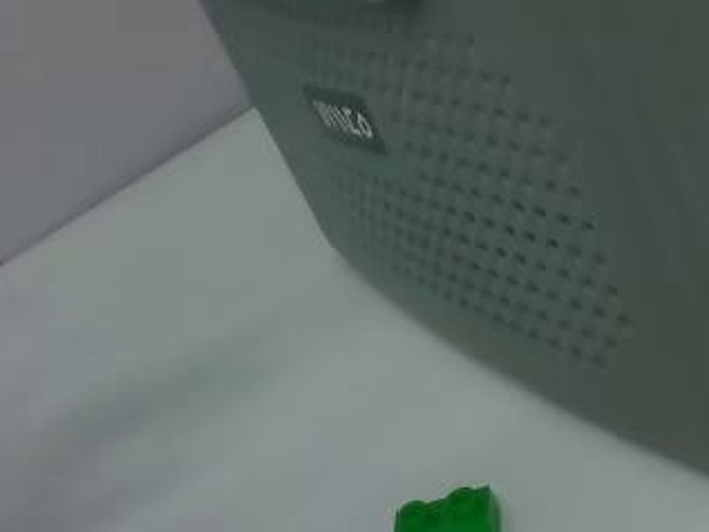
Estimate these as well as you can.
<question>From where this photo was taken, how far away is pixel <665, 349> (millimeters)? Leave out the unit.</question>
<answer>354</answer>
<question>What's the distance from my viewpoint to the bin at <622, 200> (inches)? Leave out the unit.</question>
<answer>12.9</answer>
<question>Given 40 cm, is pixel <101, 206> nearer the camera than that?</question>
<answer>no</answer>
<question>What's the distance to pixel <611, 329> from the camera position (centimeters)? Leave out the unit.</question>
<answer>37.0</answer>
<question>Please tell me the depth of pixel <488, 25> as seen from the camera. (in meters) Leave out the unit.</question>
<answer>0.330</answer>
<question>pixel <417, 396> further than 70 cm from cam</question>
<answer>no</answer>
